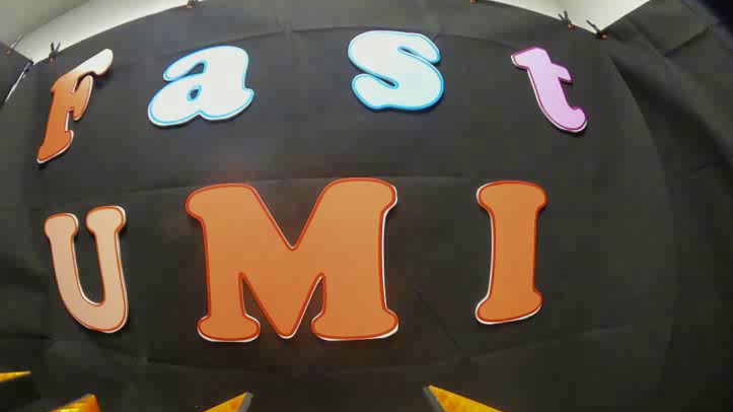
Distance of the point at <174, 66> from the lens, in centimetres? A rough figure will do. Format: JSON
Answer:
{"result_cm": 61}
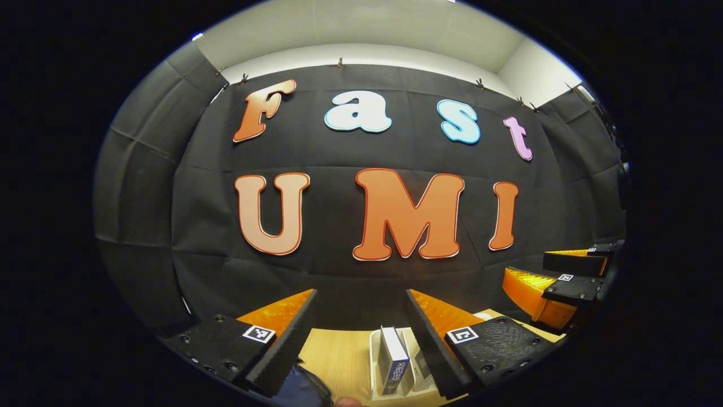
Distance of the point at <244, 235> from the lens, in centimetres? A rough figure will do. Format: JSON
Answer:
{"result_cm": 58}
